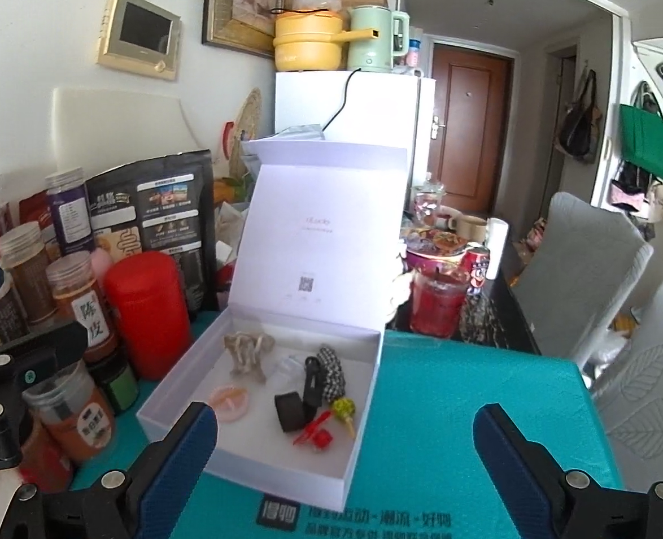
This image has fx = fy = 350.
the point at 407,142 distance from lens: 1032 mm
farther from lens, the point at 71,126 or the point at 537,173: The point at 537,173
camera range to the point at 497,465: 81 mm
range the point at 71,126 to the point at 282,309: 453 mm
